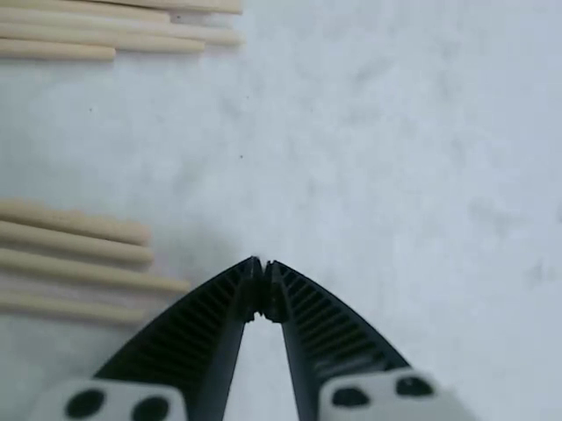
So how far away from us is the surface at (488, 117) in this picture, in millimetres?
168 millimetres.
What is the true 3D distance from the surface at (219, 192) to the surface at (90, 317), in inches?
2.3 inches.
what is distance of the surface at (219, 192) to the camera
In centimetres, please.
14.1 centimetres.
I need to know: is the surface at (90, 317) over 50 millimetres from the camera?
Yes.
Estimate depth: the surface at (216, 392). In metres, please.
0.091 metres.
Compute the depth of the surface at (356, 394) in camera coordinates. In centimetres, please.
7.4 centimetres.
